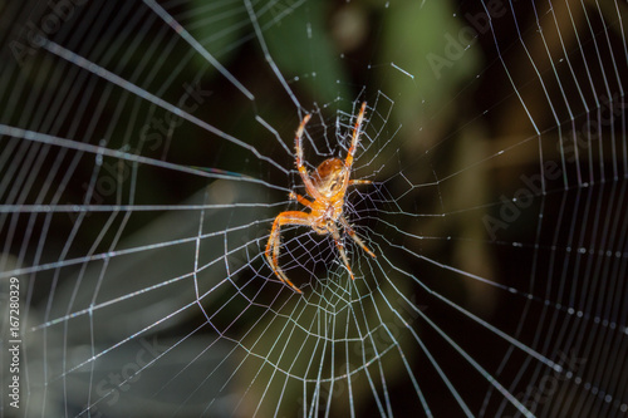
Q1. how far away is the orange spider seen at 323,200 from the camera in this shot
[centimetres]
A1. Roughly 9.3 cm from the viewpoint.

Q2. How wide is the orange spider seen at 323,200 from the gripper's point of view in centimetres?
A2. Around 1.4 cm across.

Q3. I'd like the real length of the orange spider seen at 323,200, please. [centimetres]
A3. It's about 2.6 cm long.

